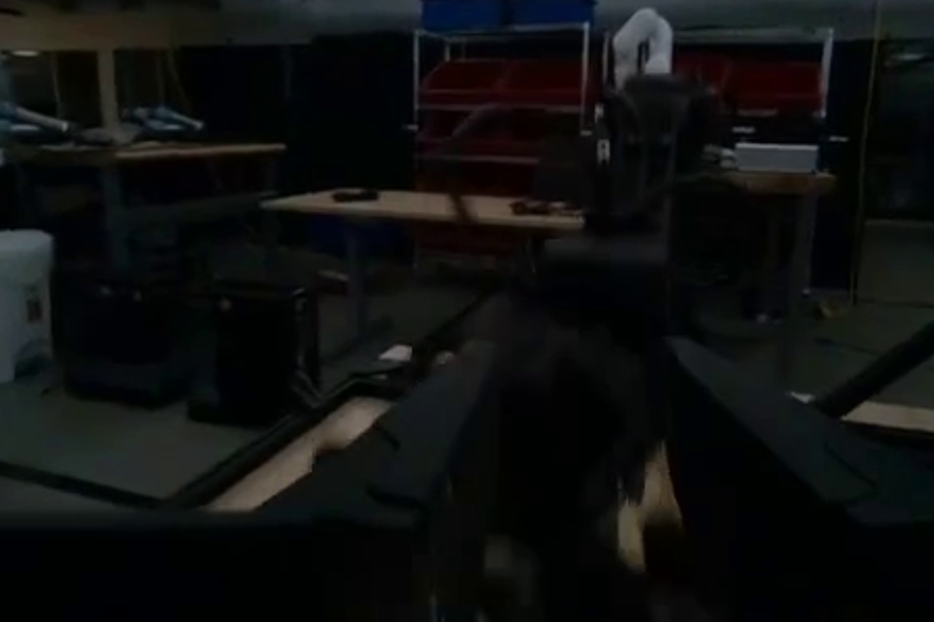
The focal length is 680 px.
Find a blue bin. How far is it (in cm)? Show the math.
Position in the image: (556, 7)
Endpoints: (512, 7), (593, 7)
Size in the image = 593 - 512 = 81 px
Real size ≈ 46.7 cm
Depth = focal length × real size / size in the image = 680 × 46.7 / 81 = 392.0 cm
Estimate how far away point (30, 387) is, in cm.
284.7
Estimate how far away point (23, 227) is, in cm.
322.7
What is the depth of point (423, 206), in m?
3.13
